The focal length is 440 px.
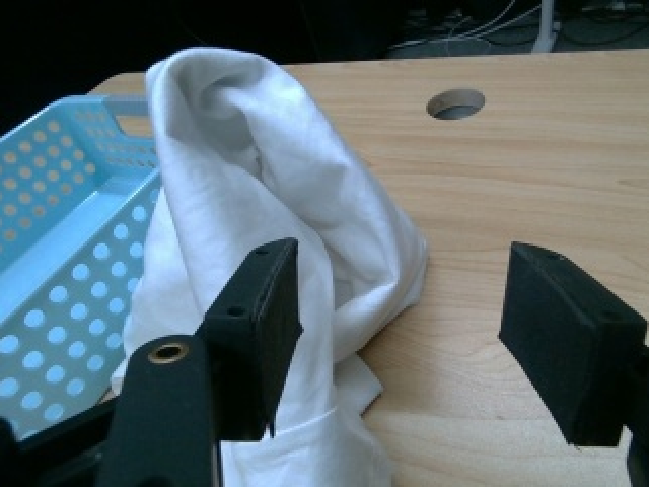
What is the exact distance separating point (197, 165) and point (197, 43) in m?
1.64

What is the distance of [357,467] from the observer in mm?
169

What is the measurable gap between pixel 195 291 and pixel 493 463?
14.1 centimetres

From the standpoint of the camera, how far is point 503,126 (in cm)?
33.2

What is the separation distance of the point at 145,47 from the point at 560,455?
5.241 ft

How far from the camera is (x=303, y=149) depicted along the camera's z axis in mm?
181

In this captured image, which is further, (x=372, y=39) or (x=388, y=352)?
(x=372, y=39)

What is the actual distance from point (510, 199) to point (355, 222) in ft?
0.45

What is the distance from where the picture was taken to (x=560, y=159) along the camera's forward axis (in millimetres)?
289

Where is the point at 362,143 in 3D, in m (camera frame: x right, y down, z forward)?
(0.033, -0.085, 0.372)

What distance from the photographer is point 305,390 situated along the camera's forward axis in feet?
0.52

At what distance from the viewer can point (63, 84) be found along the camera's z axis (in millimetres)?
1243

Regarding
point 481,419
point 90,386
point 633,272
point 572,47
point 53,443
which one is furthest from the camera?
point 572,47

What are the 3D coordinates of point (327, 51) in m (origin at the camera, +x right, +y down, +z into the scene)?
(0.014, -0.669, 1.537)

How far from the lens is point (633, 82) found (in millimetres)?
323

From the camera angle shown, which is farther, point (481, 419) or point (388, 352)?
point (388, 352)

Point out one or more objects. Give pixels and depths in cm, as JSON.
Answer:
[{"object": "cloth", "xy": [268, 191], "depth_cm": 18.8}, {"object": "basket", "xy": [25, 274], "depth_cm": 37.9}]

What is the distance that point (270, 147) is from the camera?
7.30 inches
